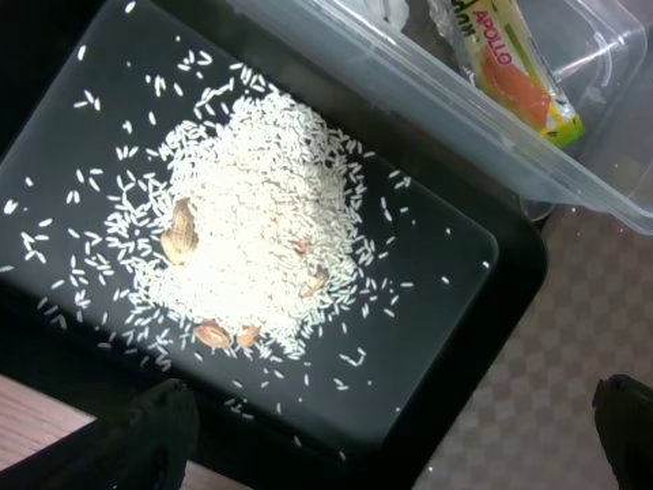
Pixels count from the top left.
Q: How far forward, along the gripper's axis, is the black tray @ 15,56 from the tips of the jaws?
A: 5.7in
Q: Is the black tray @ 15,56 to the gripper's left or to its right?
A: left
